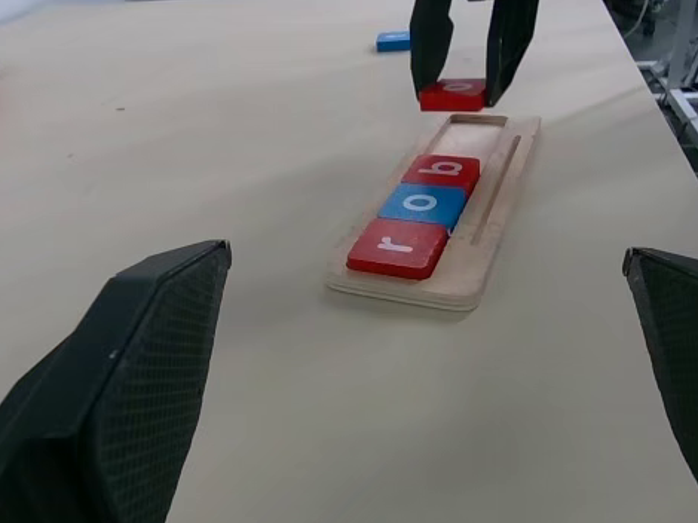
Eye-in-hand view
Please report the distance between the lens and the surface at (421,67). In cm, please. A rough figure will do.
29 cm.
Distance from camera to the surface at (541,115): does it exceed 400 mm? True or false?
False.
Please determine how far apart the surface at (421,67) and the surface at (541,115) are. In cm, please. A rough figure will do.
8 cm.
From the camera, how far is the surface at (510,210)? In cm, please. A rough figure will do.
24 cm.
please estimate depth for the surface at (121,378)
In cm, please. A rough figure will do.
6 cm.
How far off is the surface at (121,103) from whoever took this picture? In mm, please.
445 mm.
